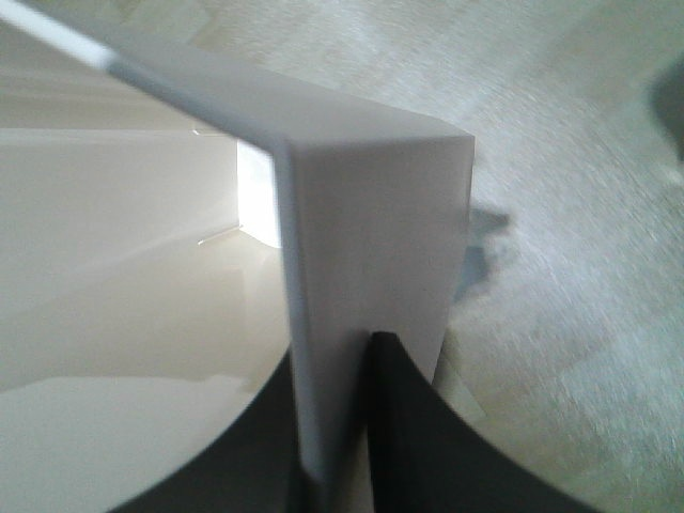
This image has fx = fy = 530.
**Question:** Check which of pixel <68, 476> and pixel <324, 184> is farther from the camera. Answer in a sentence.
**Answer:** Looking at pixel <68, 476> and pixel <324, 184>, the one further back is pixel <68, 476>.

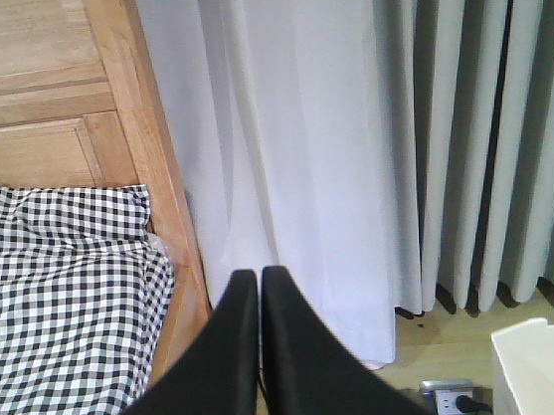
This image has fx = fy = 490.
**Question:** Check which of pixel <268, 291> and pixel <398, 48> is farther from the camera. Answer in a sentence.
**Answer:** Looking at pixel <268, 291> and pixel <398, 48>, the one further back is pixel <398, 48>.

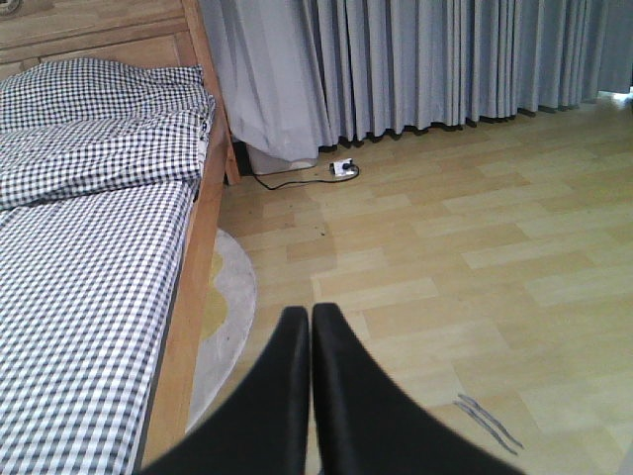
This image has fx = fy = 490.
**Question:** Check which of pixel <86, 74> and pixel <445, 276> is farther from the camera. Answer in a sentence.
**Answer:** Looking at pixel <86, 74> and pixel <445, 276>, the one further back is pixel <86, 74>.

